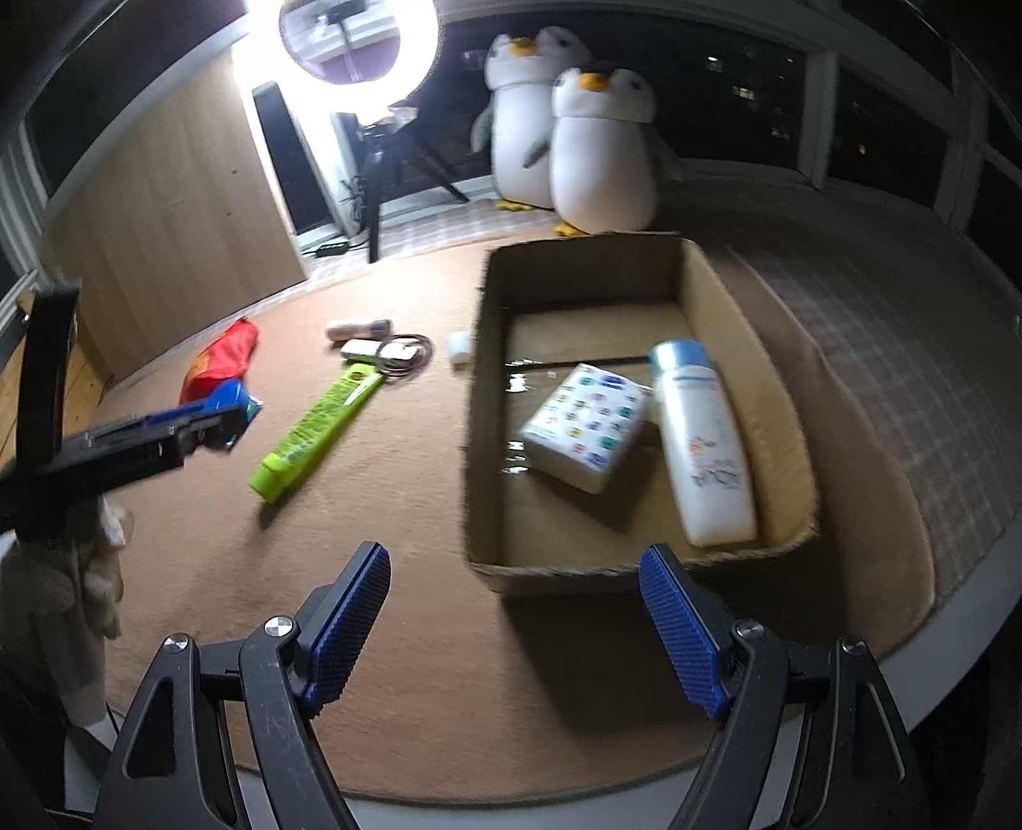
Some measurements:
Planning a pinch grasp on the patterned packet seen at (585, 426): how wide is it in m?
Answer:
0.058 metres
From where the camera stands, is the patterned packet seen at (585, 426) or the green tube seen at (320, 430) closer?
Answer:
the patterned packet
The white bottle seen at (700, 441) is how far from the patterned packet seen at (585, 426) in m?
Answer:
0.066 metres
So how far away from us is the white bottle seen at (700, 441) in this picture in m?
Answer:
0.201 metres
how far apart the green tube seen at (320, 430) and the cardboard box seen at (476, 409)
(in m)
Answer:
0.150 metres
